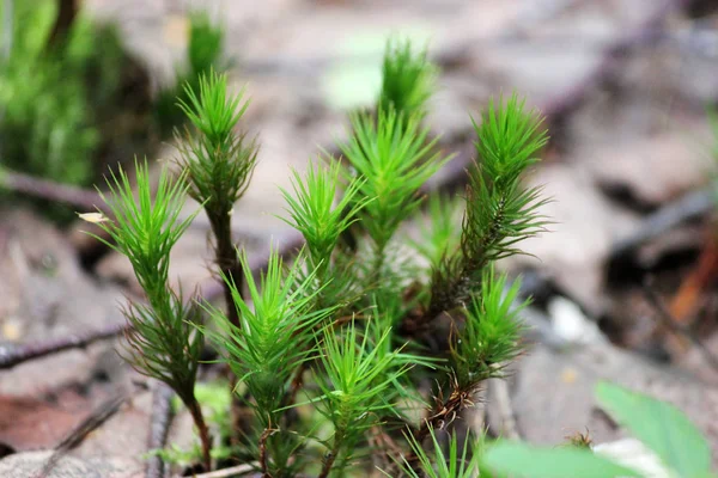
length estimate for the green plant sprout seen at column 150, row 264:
6.2 cm
